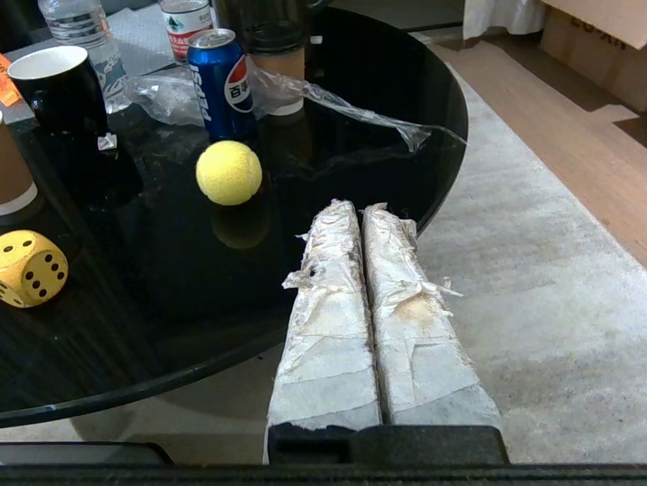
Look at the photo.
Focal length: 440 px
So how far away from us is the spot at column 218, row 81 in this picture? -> 19.8 in
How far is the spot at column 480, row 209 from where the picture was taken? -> 41.0 in
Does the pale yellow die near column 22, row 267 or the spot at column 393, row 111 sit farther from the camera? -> the spot at column 393, row 111
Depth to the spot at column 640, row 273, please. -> 35.3 in
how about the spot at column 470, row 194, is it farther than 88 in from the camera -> no
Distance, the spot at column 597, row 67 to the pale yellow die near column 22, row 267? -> 67.6 in
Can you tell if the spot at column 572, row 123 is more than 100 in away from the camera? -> no
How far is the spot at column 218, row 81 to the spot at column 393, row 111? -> 9.0 in
